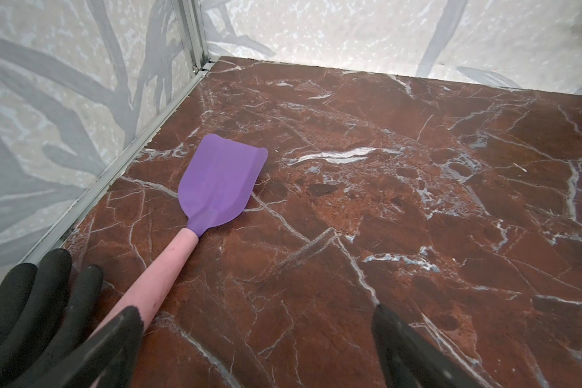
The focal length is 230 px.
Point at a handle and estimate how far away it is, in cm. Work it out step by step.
Location: (146, 294)
Edge pixels: (138, 278), (163, 299)
Size in pixels = sqrt((163 - 138)^2 + (299 - 278)^2) = 33 px
True size ≈ 2.2 cm
Depth = focal length * true size / size in pixels = 230 * 2.2 / 33 = 15.3 cm
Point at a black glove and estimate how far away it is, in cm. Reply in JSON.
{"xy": [6, 348], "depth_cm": 13.0}
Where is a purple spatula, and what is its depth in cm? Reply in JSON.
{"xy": [220, 175], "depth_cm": 21.3}
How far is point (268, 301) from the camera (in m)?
0.16
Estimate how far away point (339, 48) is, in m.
0.37
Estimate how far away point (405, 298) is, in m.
0.16
